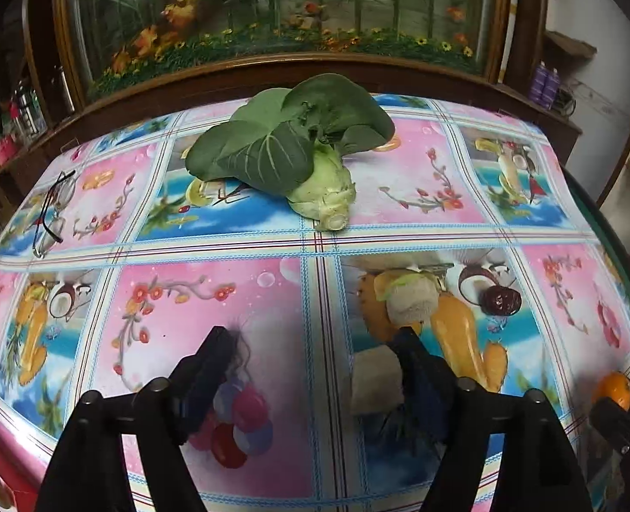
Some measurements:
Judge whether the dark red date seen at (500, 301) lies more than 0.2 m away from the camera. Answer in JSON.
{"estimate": false}

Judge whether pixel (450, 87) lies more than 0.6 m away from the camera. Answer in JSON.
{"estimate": true}

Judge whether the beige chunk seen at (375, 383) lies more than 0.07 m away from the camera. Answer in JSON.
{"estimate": true}

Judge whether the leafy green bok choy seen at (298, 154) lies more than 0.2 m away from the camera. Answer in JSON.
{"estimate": false}

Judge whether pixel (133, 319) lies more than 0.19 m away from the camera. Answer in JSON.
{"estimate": false}

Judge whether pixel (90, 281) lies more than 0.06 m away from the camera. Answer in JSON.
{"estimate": true}

